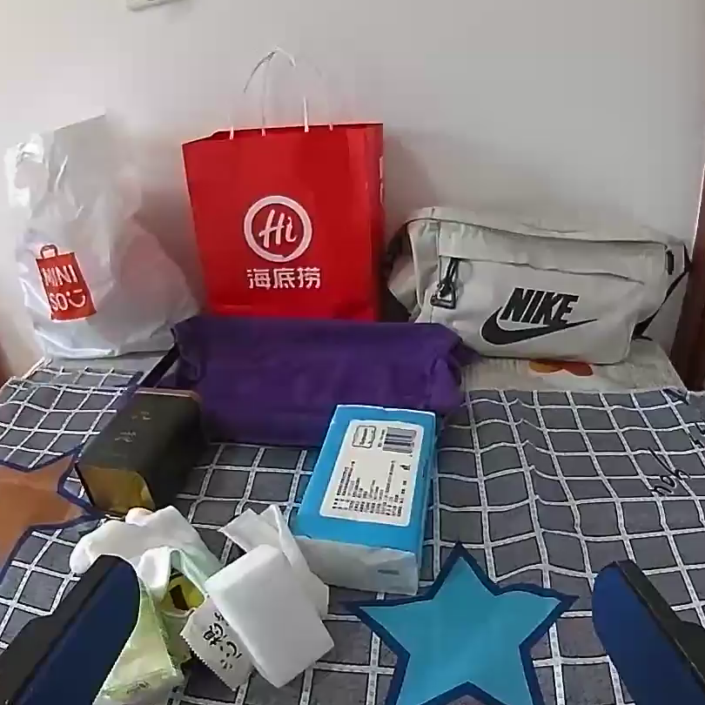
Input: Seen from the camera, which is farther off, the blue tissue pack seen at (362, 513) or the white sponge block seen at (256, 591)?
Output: blue tissue pack
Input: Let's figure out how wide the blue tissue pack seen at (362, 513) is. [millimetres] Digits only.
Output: 91
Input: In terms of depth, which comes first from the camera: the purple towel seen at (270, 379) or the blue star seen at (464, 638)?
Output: blue star
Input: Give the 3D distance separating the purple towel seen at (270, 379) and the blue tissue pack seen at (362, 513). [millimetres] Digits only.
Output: 288
